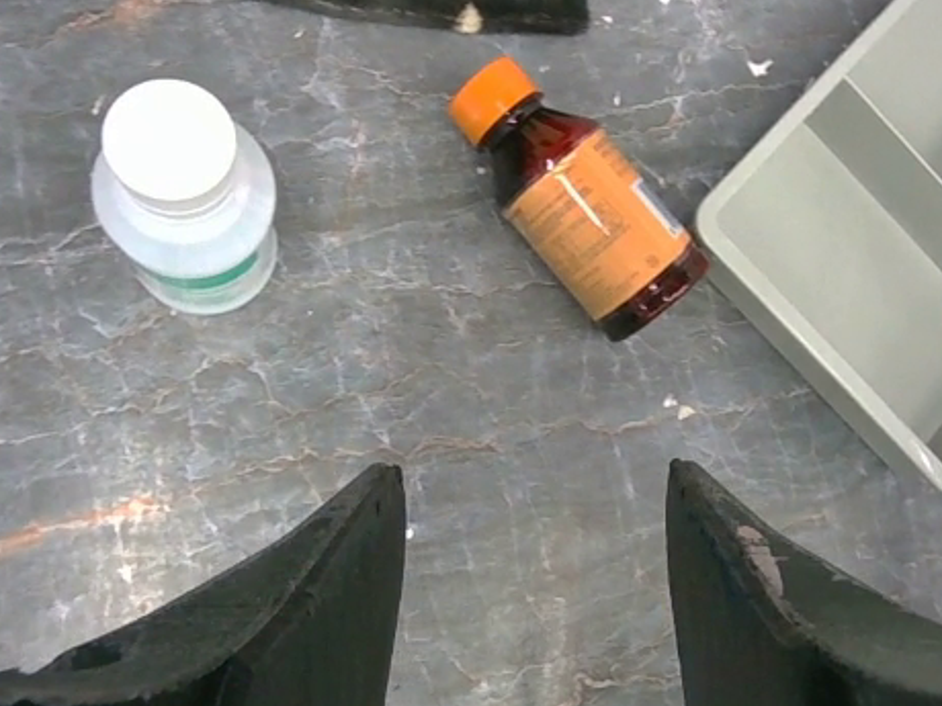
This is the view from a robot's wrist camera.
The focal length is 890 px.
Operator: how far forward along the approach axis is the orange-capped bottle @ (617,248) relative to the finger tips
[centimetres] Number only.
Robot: 13.2
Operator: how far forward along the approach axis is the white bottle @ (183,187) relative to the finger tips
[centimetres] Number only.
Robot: 7.9
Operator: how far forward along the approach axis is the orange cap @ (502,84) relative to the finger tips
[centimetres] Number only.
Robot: 17.5
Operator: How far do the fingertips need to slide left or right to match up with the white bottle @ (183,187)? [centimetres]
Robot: left 7.9
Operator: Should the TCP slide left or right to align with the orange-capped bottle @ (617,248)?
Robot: right
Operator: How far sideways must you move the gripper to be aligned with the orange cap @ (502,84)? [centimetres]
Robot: left 1.0
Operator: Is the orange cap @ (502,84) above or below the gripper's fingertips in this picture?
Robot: above
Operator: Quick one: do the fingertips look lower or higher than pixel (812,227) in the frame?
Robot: lower
